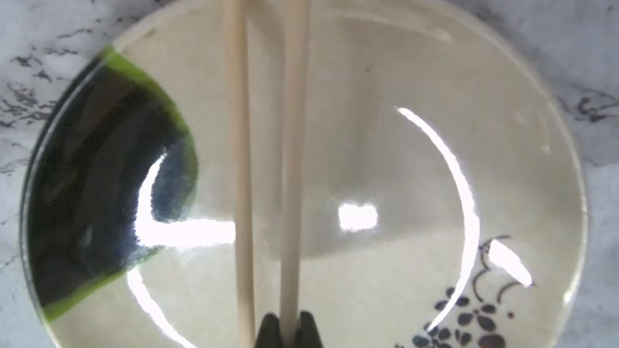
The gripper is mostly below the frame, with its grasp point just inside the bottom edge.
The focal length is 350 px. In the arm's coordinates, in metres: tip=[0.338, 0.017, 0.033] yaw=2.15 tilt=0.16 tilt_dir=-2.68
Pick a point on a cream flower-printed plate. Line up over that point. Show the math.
Cream flower-printed plate: pixel (399, 47)
Going straight down, the gripper lands at: (290, 288)
Gap right in the picture ≈ 0.027 m
Gap up in the picture ≈ 0.071 m
Picture right, in the arm's axes = (cos(yaw), sin(yaw)) = (cos(2.15), sin(2.15)) = (-0.547, 0.837)
Picture up, in the arm's axes = (-sin(yaw), cos(yaw)) = (-0.837, -0.547)
Move = gap right × picture right + gap up × picture up = 0.027 × (-0.547, 0.837) + 0.071 × (-0.837, -0.547) = (-0.074, -0.016) m
Goal = tip + move = (0.338, 0.017) + (-0.074, -0.016) = (0.264, 0.001) m
Length of the move = √((-0.074)² + (-0.016)²) = 0.076 m
Lined up before moving (within 0.02 m)? 0.076 ≥ 0.02, so no
